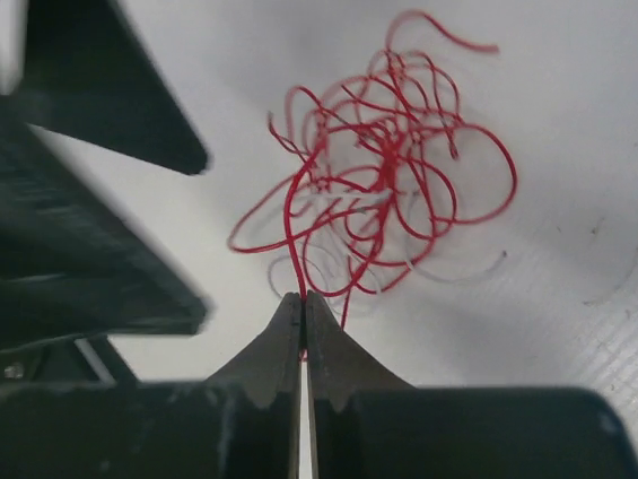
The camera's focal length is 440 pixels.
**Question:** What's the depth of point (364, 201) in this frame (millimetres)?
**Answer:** The camera is 233 millimetres from point (364, 201).

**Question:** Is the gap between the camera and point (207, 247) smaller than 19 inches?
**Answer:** yes

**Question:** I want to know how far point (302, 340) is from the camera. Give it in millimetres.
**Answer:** Depth: 102 millimetres.

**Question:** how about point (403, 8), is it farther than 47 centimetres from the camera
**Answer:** no

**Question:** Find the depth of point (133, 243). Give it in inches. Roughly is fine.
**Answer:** Somewhere near 4 inches.

